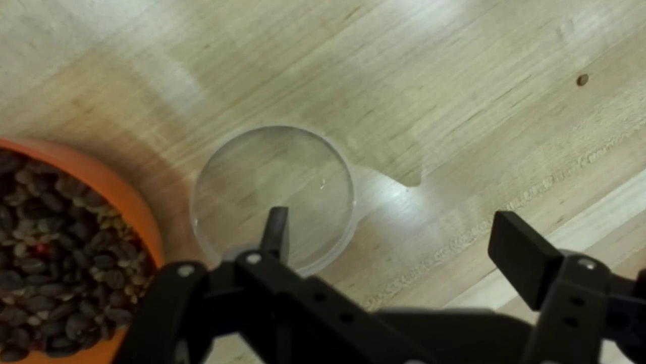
Checking the orange bowl near (136, 207) against the tabletop near (480, 91), the farther from the camera turns out to be the tabletop.
In the real scene, the orange bowl near (136, 207) and the surface at (427, 136) are separated by 13.2 cm, point to point.
In this image, the depth of the surface at (56, 329) is roughly 16.1 cm.
The z-distance from the camera to the surface at (600, 98) is 19.2 cm.
The camera depth at the surface at (297, 63) is 15.7 cm.
